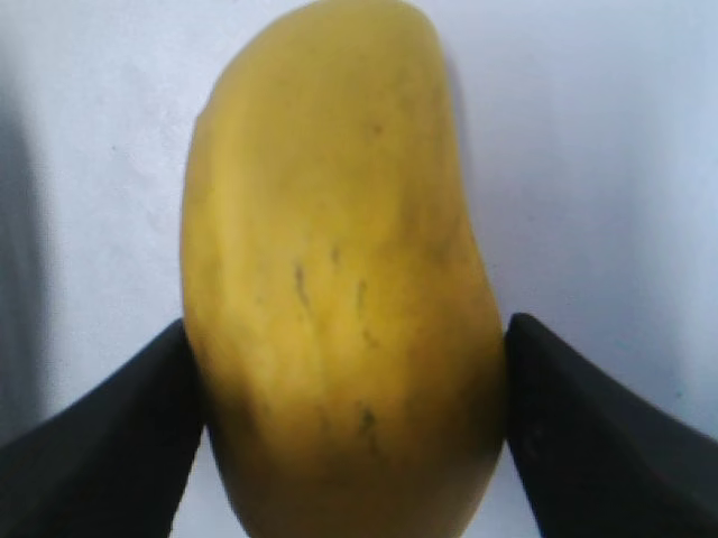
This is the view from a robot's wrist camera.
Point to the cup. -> Not in the image.
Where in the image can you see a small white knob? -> No small white knob in view.
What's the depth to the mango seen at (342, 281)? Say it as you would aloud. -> Eight centimetres.
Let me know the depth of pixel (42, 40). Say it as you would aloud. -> Twelve centimetres.
